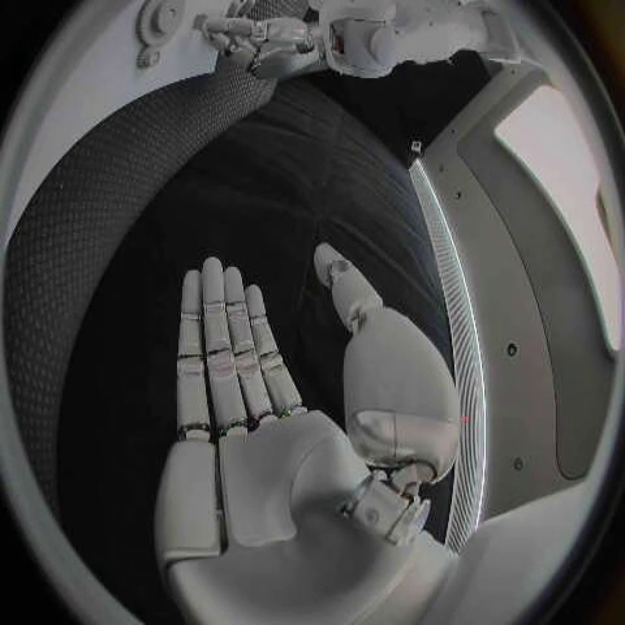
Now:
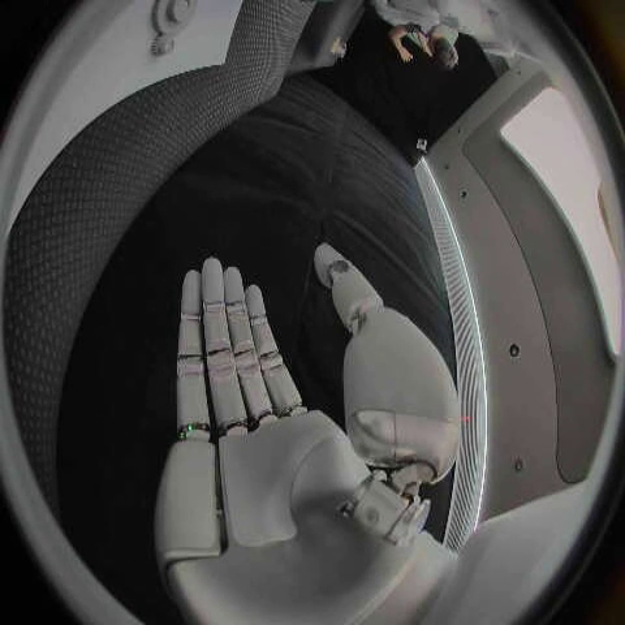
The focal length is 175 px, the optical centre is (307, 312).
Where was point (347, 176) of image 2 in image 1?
[342, 180]
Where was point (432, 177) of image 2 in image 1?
[427, 179]
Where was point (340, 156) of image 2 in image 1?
[336, 161]
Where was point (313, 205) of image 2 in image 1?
[309, 210]
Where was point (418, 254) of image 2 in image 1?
[415, 257]
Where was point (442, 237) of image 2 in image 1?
[438, 239]
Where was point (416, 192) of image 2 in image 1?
[411, 194]
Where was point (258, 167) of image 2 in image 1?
[253, 173]
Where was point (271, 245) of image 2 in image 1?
[267, 252]
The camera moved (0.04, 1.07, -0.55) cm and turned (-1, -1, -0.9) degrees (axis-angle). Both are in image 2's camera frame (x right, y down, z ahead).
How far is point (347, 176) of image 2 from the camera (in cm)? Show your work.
Same point in image 1: (342, 180)
Lens distortion: too large to triangulate
Estimated depth ≈ 113.5 cm
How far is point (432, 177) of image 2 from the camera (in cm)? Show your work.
Same point in image 1: (427, 179)
Lens distortion: too large to triangulate
Estimated depth ≈ 213.7 cm
